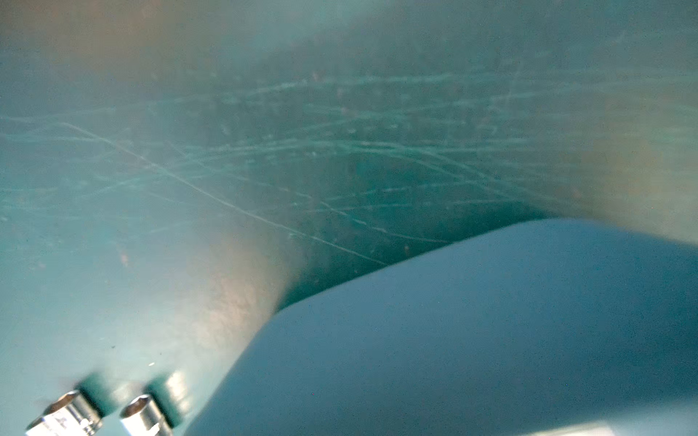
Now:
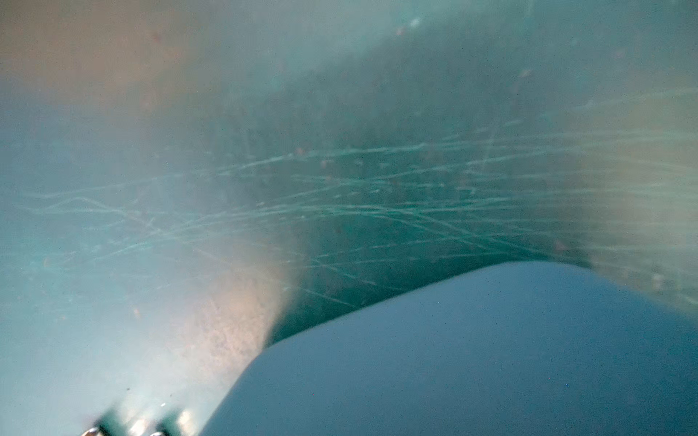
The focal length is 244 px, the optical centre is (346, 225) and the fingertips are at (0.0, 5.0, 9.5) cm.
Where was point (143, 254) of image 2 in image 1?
[135, 193]
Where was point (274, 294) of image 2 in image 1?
[278, 240]
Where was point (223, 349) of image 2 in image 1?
[220, 302]
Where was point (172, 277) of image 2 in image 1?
[167, 219]
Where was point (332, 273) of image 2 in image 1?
[342, 218]
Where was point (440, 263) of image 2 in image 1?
[455, 209]
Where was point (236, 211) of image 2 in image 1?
[241, 145]
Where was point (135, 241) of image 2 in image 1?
[125, 177]
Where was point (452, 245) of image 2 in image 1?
[468, 190]
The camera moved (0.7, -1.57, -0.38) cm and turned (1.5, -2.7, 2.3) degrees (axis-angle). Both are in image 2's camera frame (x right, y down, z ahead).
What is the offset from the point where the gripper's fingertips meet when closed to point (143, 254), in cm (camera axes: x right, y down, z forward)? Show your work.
In image 1: (135, 193)
Lens distortion: small, but non-square pixels can throw off triangulation
Depth ~ 9.2 cm
Right of the camera = (x - centre x) * depth / focal length = (143 - 346) * 9.2 / 244 = -7.7 cm
Down from the camera = (y - centre y) * depth / focal length = (254 - 225) * 9.2 / 244 = 1.1 cm
Offset = (right, down, depth) - fingertips = (-7.7, 1.1, 9.2) - (0.0, 5.0, 9.5) = (-7.7, -3.9, -0.3) cm
Is that point where the fingertips would close? no
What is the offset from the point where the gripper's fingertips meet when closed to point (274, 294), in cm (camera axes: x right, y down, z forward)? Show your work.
In image 1: (278, 240)
Lens distortion: small, but non-square pixels can throw off triangulation
Depth ~ 9.1 cm
Right of the camera ~ -2.7 cm
Down from the camera ~ 2.4 cm
Offset = (right, down, depth) - fingertips = (-2.7, 2.4, 9.1) - (0.0, 5.0, 9.5) = (-2.7, -2.6, -0.4) cm
Is that point where the fingertips would close? no
